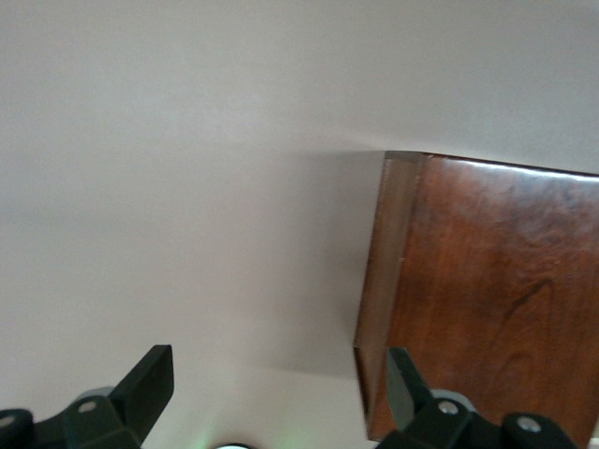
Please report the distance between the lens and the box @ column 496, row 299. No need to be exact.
39 centimetres

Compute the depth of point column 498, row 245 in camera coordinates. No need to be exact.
38 centimetres

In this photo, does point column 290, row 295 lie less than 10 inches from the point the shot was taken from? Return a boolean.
false

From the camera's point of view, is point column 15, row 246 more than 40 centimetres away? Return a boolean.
true

